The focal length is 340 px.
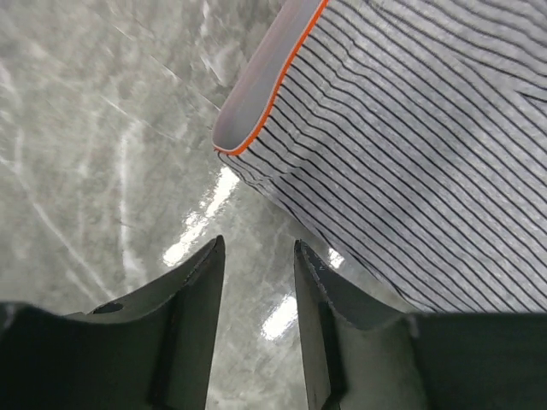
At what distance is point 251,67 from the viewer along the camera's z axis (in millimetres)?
192

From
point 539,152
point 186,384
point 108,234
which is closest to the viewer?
point 186,384

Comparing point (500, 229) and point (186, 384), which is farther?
point (500, 229)

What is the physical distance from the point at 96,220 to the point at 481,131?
0.787 feet

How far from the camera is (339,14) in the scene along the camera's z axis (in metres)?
0.183

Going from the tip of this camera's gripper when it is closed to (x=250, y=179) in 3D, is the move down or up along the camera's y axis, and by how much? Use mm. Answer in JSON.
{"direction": "up", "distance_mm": 33}

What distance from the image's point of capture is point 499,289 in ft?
0.660

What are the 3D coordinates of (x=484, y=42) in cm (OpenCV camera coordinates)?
(11.5, -9.0, 18.0)

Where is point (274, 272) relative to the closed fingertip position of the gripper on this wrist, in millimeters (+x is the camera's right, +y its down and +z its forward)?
(7, 23, 62)

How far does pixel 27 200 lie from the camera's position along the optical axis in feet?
0.712

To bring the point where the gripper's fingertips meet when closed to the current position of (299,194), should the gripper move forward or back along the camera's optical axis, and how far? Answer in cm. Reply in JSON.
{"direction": "forward", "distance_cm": 5.2}

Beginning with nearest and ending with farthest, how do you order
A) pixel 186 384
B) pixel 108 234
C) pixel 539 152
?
1. pixel 186 384
2. pixel 539 152
3. pixel 108 234

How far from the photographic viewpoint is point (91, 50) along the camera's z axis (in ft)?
0.650

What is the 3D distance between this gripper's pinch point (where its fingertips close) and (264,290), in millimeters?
74

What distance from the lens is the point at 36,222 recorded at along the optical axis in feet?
0.719

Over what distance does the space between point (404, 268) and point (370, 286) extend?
2.3 centimetres

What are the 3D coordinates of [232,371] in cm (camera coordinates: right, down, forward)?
(-2.7, 11.2, 22.5)

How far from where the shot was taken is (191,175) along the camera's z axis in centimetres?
20.5

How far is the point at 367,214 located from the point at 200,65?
5.20 inches

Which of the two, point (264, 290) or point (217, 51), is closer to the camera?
point (217, 51)

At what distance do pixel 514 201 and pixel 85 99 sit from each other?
10.33 inches

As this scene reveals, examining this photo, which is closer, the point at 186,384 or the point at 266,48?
the point at 186,384

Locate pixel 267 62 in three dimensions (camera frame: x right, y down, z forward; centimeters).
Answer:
(-0.2, -8.3, 19.1)

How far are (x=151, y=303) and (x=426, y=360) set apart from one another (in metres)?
0.064

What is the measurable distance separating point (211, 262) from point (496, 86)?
0.181 metres

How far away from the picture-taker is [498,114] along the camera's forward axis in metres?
0.185

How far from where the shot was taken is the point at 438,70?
0.184 m
